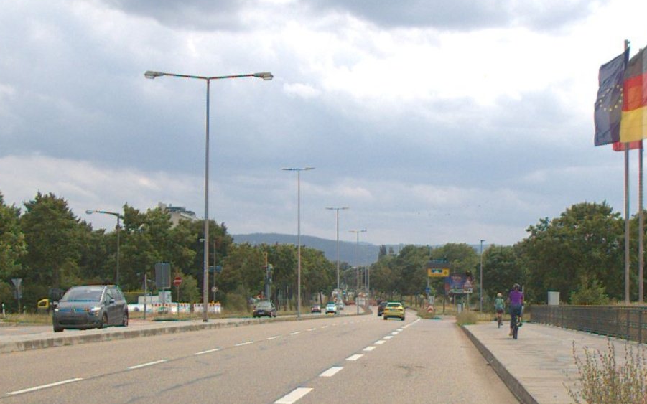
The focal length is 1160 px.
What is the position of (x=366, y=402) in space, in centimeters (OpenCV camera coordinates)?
(61, 269, 1616)

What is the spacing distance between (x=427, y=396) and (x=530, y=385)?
1.55 meters

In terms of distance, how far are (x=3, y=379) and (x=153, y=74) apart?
33535mm

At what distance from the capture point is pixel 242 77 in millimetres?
50241

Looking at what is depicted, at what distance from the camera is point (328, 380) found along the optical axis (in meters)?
20.4

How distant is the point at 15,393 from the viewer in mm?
16080

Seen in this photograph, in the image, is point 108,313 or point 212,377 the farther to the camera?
point 108,313

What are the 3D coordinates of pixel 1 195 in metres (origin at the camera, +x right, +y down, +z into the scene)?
(-18.16, -0.33, 65.58)

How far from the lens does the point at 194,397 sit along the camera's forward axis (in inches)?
639

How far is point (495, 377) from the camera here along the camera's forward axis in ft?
73.1

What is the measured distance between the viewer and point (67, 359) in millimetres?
23968

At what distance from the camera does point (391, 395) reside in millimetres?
17618

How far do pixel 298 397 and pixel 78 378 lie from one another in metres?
4.37

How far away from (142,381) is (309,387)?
2.83m

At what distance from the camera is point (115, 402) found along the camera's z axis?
598 inches

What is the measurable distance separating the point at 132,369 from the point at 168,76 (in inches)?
1199

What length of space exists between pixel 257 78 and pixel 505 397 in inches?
1330

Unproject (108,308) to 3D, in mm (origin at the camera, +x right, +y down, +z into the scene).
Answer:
(-7754, 3691, 41807)

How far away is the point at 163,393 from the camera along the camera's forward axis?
658 inches
